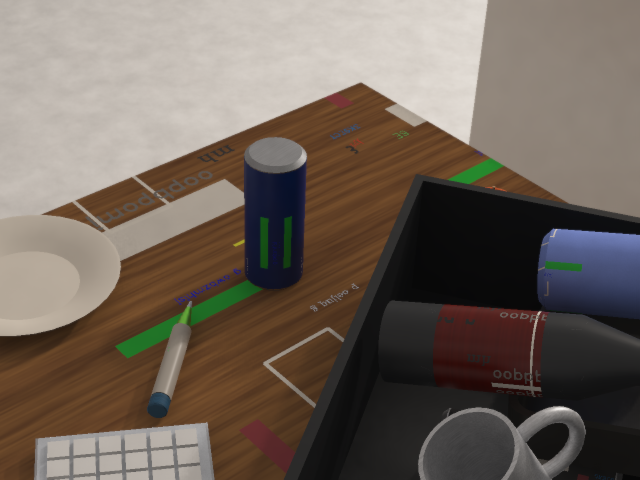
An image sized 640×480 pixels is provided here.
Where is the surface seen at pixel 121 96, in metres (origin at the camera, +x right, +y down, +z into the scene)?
(-0.424, -0.307, 2.540)

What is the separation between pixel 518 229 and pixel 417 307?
18.6 centimetres

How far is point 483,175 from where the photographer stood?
4.028 ft

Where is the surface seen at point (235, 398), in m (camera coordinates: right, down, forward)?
(-0.068, 0.128, 0.957)

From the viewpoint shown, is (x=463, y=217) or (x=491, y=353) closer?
(x=491, y=353)

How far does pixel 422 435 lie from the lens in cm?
92.8

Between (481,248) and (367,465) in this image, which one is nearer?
(367,465)

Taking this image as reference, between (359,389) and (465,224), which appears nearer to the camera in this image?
(359,389)

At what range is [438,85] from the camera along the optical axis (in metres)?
2.626

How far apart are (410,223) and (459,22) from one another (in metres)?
1.979

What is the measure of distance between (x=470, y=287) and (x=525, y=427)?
1.128ft

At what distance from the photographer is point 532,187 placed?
121.3cm

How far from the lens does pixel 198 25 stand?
2.814 meters

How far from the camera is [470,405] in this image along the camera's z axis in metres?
0.956

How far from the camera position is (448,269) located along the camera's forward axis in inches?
41.27

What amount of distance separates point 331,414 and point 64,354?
29.0cm

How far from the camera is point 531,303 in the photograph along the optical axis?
104.3 centimetres
